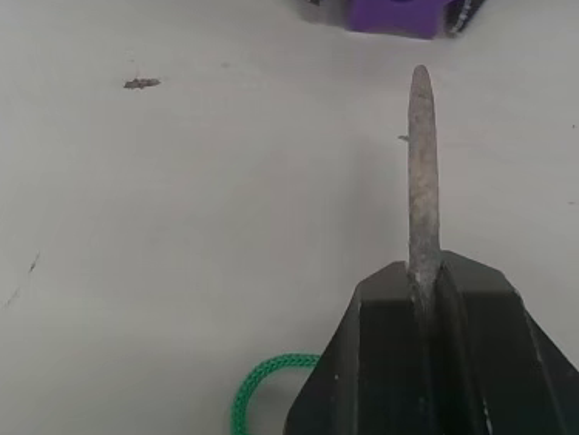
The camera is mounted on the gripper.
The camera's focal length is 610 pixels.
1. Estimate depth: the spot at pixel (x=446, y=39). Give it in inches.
Depth: 6.0 in.
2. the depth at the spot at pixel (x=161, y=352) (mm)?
Around 117 mm.
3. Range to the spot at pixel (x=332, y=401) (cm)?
It's about 6.6 cm away.
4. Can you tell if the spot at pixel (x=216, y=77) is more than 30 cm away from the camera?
no
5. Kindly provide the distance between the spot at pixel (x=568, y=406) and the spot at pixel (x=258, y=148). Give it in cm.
Somewhere around 9.1 cm.
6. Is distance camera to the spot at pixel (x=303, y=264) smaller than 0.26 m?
yes
